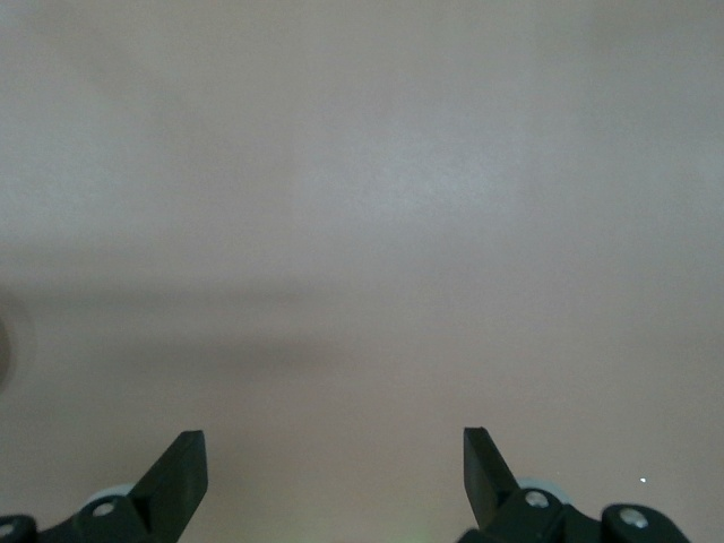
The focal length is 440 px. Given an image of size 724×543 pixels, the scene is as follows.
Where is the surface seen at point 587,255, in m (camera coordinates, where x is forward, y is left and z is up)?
(0.657, -0.336, 0.028)

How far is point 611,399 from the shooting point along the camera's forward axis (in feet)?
2.244

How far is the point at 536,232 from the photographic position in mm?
651

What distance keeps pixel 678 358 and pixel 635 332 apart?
0.083 metres

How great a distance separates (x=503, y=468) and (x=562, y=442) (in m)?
0.665

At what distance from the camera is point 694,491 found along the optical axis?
0.704 meters

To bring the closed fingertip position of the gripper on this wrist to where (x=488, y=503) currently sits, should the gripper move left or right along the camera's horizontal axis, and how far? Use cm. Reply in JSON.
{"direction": "right", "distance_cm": 4.7}

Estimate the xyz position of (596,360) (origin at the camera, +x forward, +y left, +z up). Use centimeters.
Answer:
(67.6, -36.0, -13.5)

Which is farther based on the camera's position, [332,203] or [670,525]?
[332,203]

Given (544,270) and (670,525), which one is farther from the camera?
(544,270)

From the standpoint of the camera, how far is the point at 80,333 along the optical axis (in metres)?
0.648

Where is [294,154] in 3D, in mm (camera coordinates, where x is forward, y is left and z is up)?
(629, 101, 171)

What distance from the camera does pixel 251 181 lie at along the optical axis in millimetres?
632

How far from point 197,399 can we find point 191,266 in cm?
20.4

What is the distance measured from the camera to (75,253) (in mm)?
635

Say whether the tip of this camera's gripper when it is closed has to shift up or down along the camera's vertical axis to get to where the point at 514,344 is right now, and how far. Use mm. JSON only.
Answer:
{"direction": "down", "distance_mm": 49}

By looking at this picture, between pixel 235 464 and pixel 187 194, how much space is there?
41.9cm

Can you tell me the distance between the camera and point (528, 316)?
0.665 meters

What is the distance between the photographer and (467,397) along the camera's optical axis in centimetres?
67.7

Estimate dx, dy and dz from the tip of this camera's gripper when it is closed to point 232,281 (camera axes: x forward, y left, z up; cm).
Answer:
(48.3, 18.5, 4.8)

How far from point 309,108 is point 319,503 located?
0.605m

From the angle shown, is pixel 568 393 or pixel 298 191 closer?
pixel 298 191

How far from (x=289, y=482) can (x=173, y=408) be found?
0.212 metres

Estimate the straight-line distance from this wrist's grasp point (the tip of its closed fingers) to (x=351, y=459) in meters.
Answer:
0.568

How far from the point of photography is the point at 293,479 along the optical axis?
683mm
